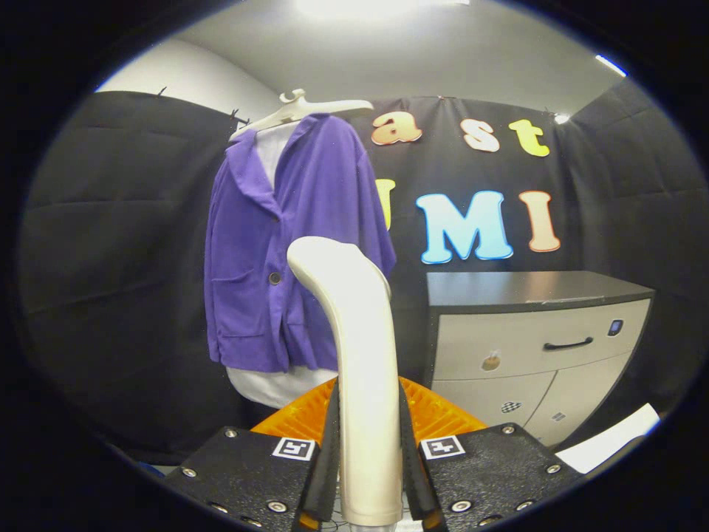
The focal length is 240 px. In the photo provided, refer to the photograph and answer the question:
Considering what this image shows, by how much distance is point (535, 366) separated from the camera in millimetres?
292

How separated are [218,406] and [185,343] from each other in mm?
386

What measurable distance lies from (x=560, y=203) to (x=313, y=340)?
1114mm

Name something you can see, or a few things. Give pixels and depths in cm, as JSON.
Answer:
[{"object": "purple jacket", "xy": [271, 244], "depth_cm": 42.0}]

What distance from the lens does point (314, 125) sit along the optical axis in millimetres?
413

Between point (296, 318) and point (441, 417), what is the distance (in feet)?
1.114

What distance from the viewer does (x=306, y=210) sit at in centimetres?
40.6

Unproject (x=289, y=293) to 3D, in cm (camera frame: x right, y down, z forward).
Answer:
(-11.0, 5.3, 39.8)

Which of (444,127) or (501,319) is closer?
(501,319)

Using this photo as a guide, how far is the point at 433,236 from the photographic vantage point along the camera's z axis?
0.870m

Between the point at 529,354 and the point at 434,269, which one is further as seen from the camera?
the point at 434,269

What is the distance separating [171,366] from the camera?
0.699m

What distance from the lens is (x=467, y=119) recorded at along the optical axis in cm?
85.9

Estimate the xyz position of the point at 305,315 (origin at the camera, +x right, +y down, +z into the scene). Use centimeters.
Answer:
(-8.5, 9.8, 40.3)

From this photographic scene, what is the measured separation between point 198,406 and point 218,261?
86.8 centimetres

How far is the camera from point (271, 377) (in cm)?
42.7

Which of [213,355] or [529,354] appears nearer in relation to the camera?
[529,354]

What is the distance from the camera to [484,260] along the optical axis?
0.815m
